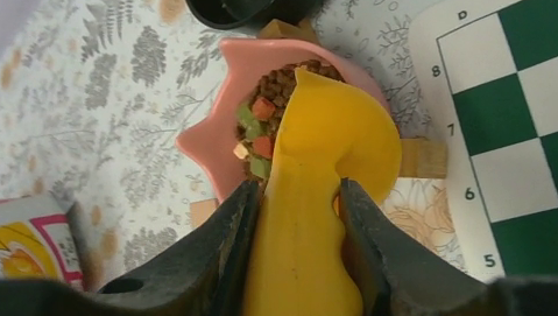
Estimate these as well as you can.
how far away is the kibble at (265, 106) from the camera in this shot 12.9 inches
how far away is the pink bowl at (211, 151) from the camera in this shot 13.6 inches
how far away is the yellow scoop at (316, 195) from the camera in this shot 5.2 inches
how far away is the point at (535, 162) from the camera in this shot 10.1 inches
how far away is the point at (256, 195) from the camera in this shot 5.2 inches
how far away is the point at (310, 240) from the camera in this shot 4.3 inches
